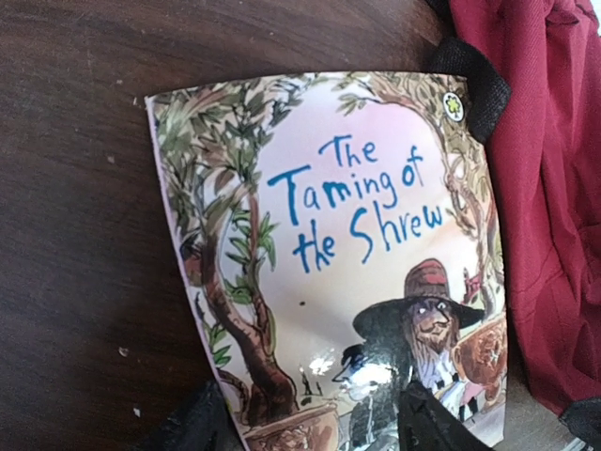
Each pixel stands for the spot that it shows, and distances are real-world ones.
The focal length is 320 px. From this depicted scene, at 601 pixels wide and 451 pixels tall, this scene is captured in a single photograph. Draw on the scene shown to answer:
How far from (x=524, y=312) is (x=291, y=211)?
0.436ft

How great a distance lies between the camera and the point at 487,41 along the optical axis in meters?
0.11

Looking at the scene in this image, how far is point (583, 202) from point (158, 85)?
237mm

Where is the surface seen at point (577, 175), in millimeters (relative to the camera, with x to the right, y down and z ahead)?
(177, -39, 153)

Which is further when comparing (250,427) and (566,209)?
(566,209)

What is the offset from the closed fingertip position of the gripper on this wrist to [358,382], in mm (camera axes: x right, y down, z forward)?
(16, -1, 9)

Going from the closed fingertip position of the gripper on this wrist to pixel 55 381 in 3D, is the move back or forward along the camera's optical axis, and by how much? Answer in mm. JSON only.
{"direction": "back", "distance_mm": 21}

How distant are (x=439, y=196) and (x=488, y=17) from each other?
9.8 cm

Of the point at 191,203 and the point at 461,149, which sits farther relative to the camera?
the point at 461,149

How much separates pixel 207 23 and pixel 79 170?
0.218 ft

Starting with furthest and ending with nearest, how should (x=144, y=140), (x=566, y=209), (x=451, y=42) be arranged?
(x=566, y=209) > (x=451, y=42) > (x=144, y=140)

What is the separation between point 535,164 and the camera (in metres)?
0.12

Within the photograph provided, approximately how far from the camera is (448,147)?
0.11m

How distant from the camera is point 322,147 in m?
0.10

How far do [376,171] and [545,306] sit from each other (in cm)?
13.9

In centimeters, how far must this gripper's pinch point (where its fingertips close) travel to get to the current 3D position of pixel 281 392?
1.0

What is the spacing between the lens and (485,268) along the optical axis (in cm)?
12.1

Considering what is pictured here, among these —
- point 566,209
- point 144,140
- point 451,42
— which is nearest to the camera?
point 144,140

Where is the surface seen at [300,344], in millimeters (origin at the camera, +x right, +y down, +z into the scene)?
(-3, 34, 96)

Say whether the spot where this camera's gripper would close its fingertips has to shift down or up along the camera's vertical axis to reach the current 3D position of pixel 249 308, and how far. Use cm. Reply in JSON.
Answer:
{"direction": "up", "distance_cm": 3.1}

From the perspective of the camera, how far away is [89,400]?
7.7cm

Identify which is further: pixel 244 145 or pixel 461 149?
pixel 461 149

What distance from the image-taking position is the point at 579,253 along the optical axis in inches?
5.63

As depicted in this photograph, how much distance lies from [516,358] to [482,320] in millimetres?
91

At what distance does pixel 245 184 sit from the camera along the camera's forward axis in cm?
9.0

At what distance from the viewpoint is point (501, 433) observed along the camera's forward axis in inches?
5.39

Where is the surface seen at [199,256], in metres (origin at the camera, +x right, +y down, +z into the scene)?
(-0.031, 0.006, 0.087)
